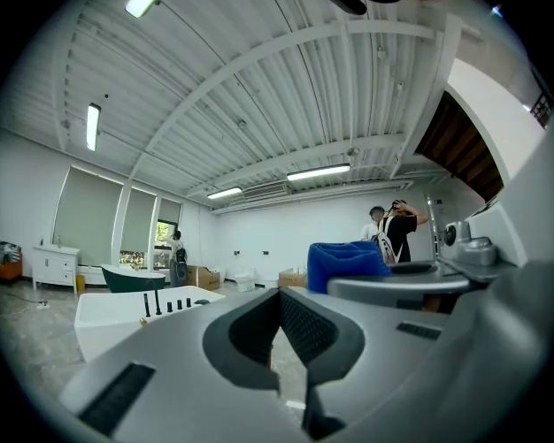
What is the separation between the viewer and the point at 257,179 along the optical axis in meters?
3.390

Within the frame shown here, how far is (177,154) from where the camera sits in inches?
85.37

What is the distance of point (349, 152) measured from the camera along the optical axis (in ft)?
6.000

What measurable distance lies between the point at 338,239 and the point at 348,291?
3.549 meters

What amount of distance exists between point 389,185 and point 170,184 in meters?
5.844

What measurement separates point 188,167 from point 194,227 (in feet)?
7.186

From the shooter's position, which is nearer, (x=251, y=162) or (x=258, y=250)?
(x=251, y=162)

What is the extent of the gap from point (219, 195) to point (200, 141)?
161.0 centimetres

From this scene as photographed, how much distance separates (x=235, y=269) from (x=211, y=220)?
2.025m

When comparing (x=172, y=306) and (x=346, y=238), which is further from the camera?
(x=346, y=238)

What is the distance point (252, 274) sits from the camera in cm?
368.0

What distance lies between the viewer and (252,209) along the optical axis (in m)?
4.449

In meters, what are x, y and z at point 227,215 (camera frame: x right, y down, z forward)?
(-1.845, -0.234, 4.878)

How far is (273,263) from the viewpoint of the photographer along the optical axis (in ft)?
12.575

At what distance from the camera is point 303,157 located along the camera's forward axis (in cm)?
227.6

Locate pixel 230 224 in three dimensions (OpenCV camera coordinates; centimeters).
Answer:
(-169.1, 9.6, 474.2)

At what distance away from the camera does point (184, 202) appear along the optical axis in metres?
3.867

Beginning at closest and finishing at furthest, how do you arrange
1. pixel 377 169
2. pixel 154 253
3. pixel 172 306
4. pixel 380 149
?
pixel 172 306 → pixel 380 149 → pixel 377 169 → pixel 154 253

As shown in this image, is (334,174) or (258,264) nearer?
(334,174)

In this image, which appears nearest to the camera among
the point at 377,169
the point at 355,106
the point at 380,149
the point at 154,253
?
the point at 355,106

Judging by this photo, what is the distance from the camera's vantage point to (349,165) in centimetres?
213.4

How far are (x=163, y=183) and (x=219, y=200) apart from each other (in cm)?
183.3

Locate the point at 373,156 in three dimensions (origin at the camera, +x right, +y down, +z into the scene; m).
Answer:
(2.043, -1.372, 2.311)
